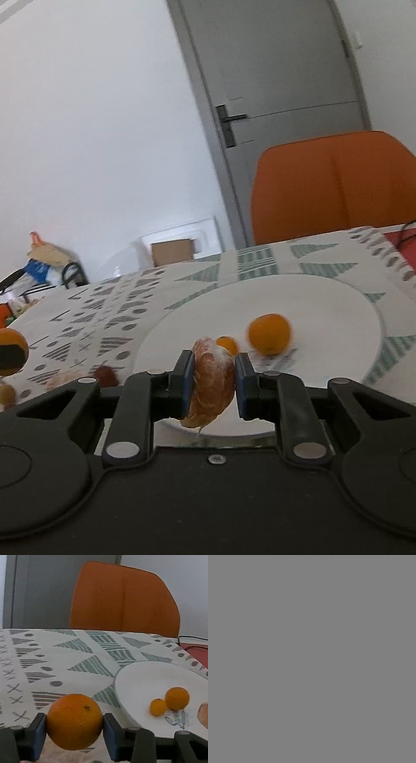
Q: Guess how far the whole orange seen at (75, 721) is from the lens. Tell me briefly.
A: Maybe 0.129m.
Q: Roughly how much farther back than the white plate seen at (142, 680) is the surface at (117, 654)? Tell me briefly.
A: Roughly 0.101m.
Q: Find the difference in distance from the camera, the surface at (129, 684) versus the peeled fruit seen at (61, 760). Tell me briefly.
A: Close to 0.134m.
Q: I'd like to know the distance between the white plate seen at (142, 680) and the whole orange seen at (75, 721). Tell me briefly.
A: roughly 0.250m
Q: Tell me how far into the scene the surface at (7, 578) sits, measured from the camera. Tell me briefly.
A: 1.450m from the camera.
Q: What's the camera's distance to the surface at (173, 671)? Tell me briefly.
A: Estimated at 0.397m.
